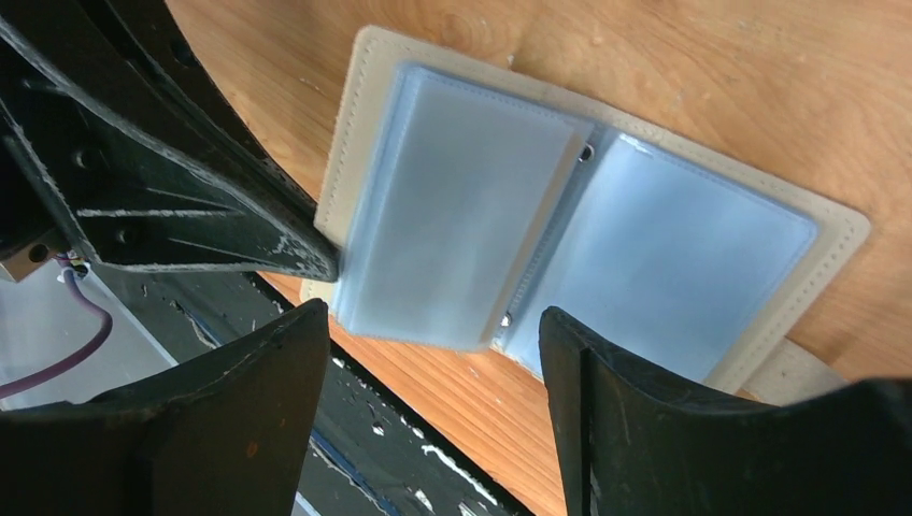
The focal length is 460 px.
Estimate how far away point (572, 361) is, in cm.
10.3
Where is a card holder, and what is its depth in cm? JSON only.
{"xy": [647, 235], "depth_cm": 15.0}
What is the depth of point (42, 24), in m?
0.11
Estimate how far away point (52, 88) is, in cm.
12.0
